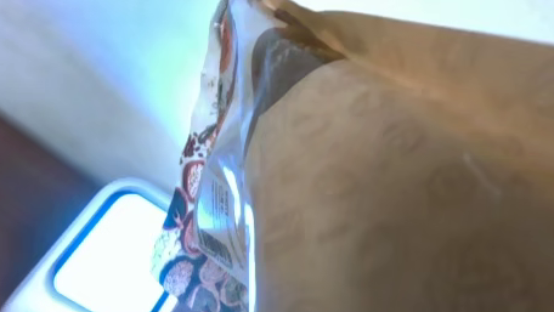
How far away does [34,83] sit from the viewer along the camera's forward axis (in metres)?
0.327

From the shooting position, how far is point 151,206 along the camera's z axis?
0.297 meters

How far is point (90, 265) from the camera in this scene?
26.8cm

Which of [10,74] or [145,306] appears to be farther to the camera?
[10,74]

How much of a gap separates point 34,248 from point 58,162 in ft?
0.281

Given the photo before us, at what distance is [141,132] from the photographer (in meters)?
0.315

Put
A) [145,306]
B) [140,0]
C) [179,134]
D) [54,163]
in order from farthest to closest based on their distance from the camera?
[54,163] → [179,134] → [145,306] → [140,0]

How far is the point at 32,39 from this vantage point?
11.84 inches

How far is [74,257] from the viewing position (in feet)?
0.871

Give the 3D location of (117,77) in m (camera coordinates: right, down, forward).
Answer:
(-0.113, -0.056, 0.291)

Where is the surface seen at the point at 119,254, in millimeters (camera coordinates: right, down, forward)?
(-109, 69, 277)

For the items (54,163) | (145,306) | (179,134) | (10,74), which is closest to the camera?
(145,306)

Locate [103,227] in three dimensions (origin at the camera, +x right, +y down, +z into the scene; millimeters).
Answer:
(-120, 50, 279)

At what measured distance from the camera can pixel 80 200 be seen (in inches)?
14.30

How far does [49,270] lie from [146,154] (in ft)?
0.363

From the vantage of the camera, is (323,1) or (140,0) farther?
(140,0)

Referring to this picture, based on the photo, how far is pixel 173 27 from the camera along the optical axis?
24.9 centimetres

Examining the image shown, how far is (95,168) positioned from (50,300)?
0.141 m

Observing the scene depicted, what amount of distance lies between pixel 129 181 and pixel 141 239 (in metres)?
0.044

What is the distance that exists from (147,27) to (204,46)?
4.0 cm

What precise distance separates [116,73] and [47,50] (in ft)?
0.189

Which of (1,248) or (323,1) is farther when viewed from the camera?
(1,248)

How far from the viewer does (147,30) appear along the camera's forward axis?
0.258 metres
